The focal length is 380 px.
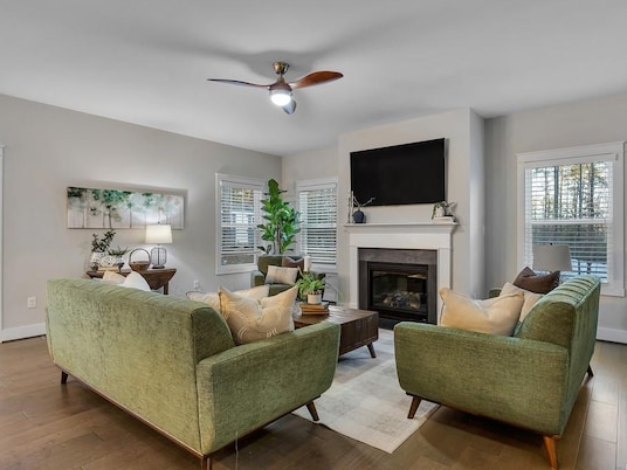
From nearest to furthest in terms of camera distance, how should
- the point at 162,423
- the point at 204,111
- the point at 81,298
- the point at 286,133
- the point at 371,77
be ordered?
the point at 162,423 < the point at 81,298 < the point at 371,77 < the point at 204,111 < the point at 286,133

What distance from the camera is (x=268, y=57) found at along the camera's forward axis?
3185 mm

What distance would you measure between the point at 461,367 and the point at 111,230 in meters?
4.47

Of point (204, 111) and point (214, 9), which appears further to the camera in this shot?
point (204, 111)

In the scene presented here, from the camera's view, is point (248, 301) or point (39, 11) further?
point (39, 11)

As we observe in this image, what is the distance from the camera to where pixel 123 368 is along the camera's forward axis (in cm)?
218

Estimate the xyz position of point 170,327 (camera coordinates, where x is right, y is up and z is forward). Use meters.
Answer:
(-0.67, -0.43, 1.80)

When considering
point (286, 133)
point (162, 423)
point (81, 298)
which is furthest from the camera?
point (286, 133)

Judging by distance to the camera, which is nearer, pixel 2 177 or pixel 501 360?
pixel 501 360

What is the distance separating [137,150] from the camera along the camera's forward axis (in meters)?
5.18

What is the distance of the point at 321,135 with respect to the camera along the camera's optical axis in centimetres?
568

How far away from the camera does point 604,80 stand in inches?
141

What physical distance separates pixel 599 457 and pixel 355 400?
141 cm

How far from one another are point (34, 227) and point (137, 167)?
1391 millimetres

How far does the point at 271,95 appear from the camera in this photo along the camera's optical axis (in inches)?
130

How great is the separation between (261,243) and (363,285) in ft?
7.67

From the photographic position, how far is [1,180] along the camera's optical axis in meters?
4.13

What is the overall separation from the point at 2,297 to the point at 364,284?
420 cm

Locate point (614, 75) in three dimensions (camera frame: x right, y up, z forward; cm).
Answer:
(283, 150, 346)

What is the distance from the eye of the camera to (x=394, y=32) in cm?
275

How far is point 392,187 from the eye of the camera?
5.07 meters

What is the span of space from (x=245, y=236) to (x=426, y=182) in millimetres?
3288

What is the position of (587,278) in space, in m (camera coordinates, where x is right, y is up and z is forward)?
(2.03, -0.32, 2.74)
